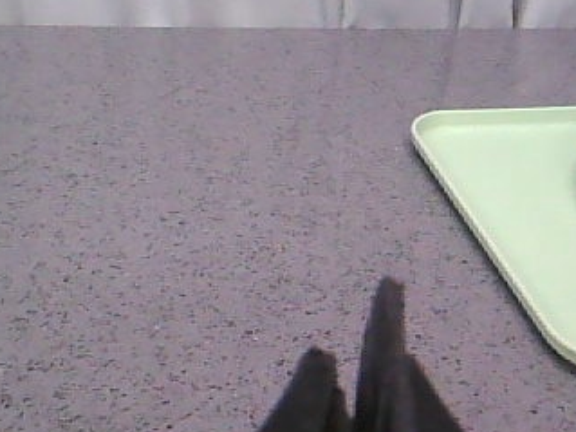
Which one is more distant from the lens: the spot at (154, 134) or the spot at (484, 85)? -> the spot at (484, 85)
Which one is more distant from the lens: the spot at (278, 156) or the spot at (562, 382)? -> the spot at (278, 156)
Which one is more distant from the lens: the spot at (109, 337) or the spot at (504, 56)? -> the spot at (504, 56)
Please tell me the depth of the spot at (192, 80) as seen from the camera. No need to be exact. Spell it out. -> six hundred fifty-three millimetres
